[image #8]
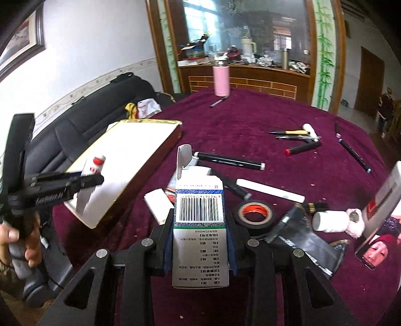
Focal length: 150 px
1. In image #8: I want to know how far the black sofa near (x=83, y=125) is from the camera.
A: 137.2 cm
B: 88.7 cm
B
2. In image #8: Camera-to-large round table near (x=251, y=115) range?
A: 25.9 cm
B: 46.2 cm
B
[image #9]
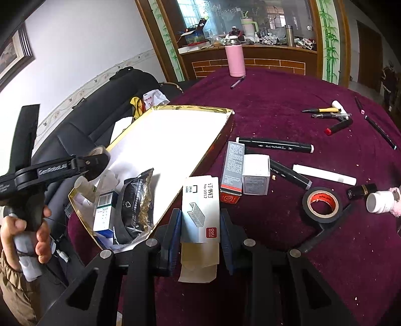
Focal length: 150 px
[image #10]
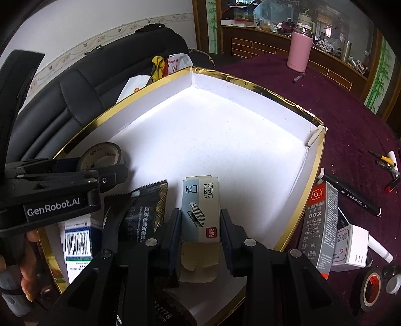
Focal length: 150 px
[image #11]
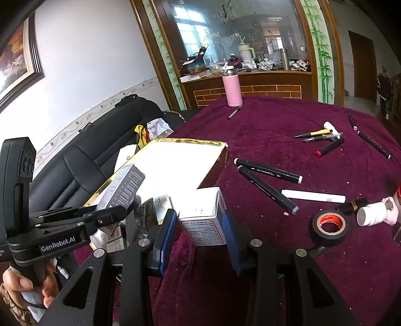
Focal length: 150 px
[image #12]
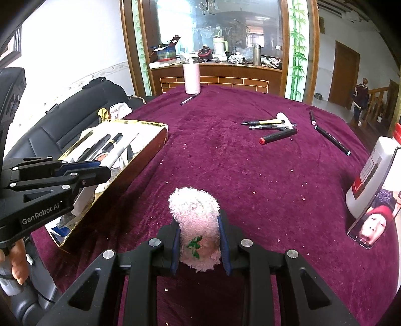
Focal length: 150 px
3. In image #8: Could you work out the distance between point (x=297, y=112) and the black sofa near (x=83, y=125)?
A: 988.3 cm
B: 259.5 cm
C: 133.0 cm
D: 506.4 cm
C
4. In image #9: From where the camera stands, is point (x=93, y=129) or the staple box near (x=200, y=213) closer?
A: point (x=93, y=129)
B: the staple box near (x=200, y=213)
B
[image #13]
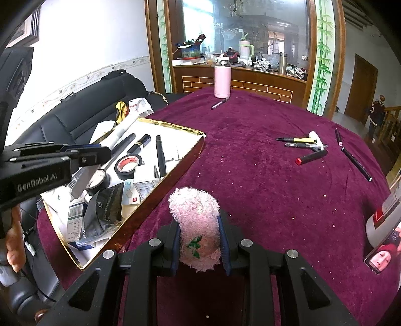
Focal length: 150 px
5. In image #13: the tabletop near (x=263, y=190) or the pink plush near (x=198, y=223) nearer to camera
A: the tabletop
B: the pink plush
B
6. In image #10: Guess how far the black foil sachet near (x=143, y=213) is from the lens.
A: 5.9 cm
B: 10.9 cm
B
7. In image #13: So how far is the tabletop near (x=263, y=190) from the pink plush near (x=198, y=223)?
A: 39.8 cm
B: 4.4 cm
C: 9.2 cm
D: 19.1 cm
D
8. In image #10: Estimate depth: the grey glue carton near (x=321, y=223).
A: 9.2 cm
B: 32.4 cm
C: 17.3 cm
A
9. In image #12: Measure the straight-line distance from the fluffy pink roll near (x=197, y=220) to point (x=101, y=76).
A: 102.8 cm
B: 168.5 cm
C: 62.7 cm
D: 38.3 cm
B
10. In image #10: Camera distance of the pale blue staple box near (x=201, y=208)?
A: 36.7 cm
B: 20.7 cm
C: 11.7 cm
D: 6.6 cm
C
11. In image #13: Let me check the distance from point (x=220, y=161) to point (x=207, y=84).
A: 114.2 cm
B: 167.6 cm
A
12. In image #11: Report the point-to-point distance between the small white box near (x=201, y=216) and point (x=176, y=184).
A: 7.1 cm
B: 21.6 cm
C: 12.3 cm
B
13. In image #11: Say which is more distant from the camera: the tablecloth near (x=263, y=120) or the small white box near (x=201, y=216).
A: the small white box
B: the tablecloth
B
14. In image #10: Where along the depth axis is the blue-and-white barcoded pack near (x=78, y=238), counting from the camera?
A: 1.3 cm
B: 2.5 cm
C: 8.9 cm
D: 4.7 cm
C
